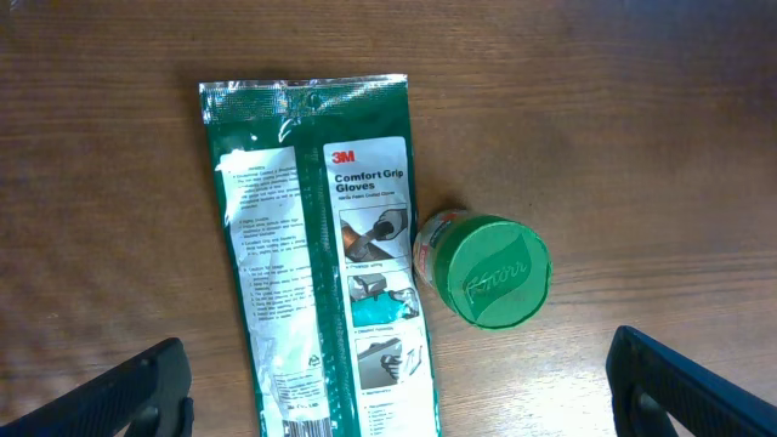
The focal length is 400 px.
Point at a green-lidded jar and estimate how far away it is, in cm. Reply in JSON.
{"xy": [481, 256], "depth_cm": 22.5}
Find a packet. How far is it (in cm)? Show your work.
Position in the image: (308, 137)
Opposite edges: (233, 267), (411, 250)
Apparent size = √((411 - 233)² + (267 - 250)²) = 179 px
Physical size ≈ 12.6 cm
Depth = focal length × physical size / apparent size = 400 × 12.6 / 179 = 28.2 cm
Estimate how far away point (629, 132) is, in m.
0.327
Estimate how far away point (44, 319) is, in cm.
26.5
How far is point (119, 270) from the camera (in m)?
0.270
